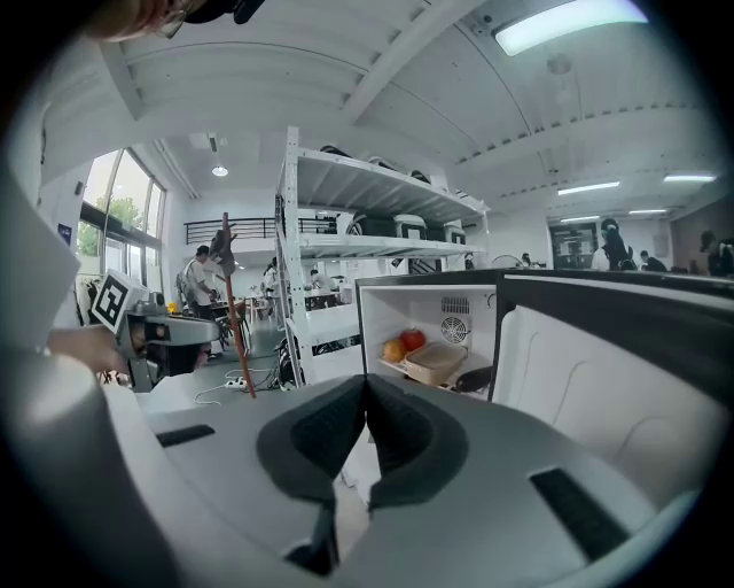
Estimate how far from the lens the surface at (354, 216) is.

106.6 cm

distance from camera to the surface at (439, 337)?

52.9 cm

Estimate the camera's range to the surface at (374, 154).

176.5 cm

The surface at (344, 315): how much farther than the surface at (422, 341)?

51.6 cm

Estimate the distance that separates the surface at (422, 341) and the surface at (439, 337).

5.8 cm

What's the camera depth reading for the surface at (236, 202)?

487.0 cm

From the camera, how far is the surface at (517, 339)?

13.6 cm

